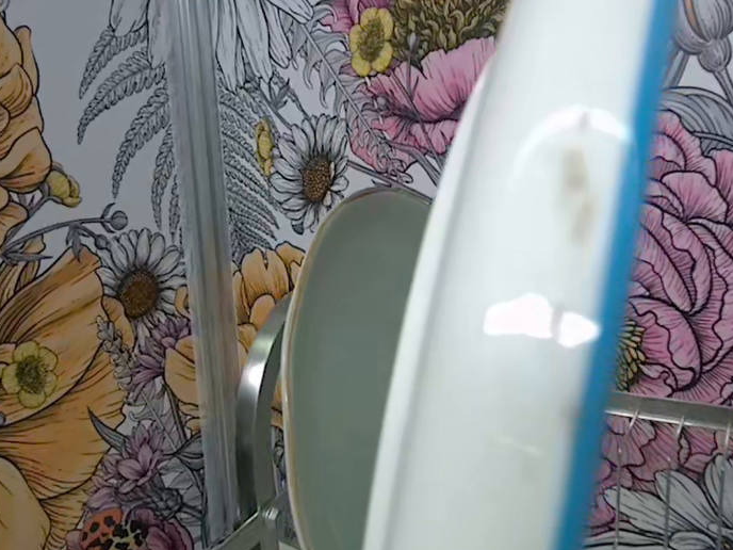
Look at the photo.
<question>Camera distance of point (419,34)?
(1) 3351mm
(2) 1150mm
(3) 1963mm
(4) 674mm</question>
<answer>(4)</answer>
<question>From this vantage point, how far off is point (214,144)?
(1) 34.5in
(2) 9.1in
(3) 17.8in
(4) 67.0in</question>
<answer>(1)</answer>
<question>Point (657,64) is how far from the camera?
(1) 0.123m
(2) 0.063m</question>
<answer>(2)</answer>
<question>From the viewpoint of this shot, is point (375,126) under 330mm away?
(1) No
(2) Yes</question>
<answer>(1)</answer>
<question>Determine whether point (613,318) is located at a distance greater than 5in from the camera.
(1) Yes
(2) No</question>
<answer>(2)</answer>
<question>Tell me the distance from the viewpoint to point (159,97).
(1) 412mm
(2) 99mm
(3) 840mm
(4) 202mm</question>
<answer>(3)</answer>
